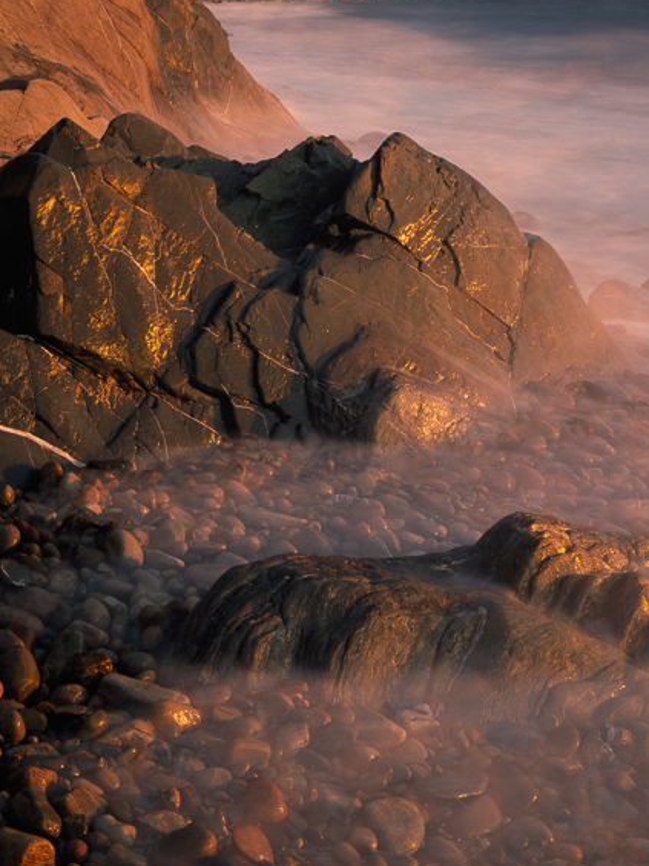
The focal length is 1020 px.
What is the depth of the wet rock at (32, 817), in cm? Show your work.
Edge pixels: (9, 799), (62, 828)
Real size ~ 18.2 cm
Size in the image = sqrt((62 - 9)**2 + (828 - 799)**2) = 60 px
Depth = focal length * real size / size in the image = 1020 * 18.2 / 60 = 309.4 cm
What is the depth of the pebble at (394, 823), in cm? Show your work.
Edge pixels: (365, 820), (426, 820)
Real size ~ 19.6 cm
Size in the image = 426 - 365 = 61 px
Depth = focal length * real size / size in the image = 1020 * 19.6 / 61 = 327.7 cm
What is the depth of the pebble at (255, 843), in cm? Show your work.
Edge pixels: (232, 842), (270, 843)
Real size ~ 11.7 cm
Size in the image = sqrt((270 - 232)**2 + (843 - 842)**2) = 38 px
Depth = focal length * real size / size in the image = 1020 * 11.7 / 38 = 314.1 cm
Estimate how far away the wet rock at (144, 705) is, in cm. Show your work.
Edge pixels: (100, 684), (200, 721)
Real size ~ 38.3 cm
Size in the image = sqrt((200 - 100)**2 + (721 - 684)**2) = 107 px
Depth = focal length * real size / size in the image = 1020 * 38.3 / 107 = 365.1 cm
